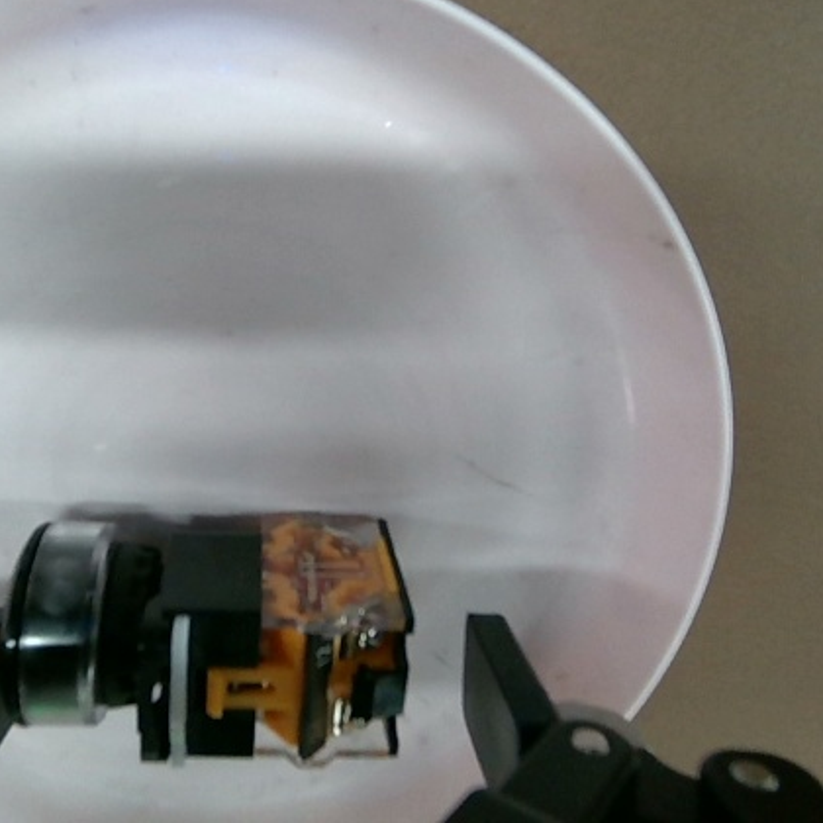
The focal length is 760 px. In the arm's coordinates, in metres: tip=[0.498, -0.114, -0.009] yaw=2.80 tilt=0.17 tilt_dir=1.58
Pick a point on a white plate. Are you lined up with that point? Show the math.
White plate: at (161, 224)
Where the gripper would land: (248, 632)
Offset right in the picture ≈ -0.012 m
Offset up in the picture ≈ 0.088 m
Picture right, in the arm's axes = (cos(yaw), sin(yaw)) = (cos(2.80), sin(2.80)) = (-0.942, 0.335)
Picture up, in the arm's axes = (-sin(yaw), cos(yaw)) = (-0.335, -0.942)
Move = offset right × picture right + offset up × picture up = -0.012 × (-0.942, 0.335) + 0.088 × (-0.335, -0.942) = (-0.018, -0.087) m
Goal = tip + move = (0.498, -0.114) + (-0.018, -0.087) = (0.480, -0.201) m
Length of the move = √((-0.018)² + (-0.087)²) = 0.089 m
Lined up (within 0.02 m)? 0.089 ≥ 0.02, so no
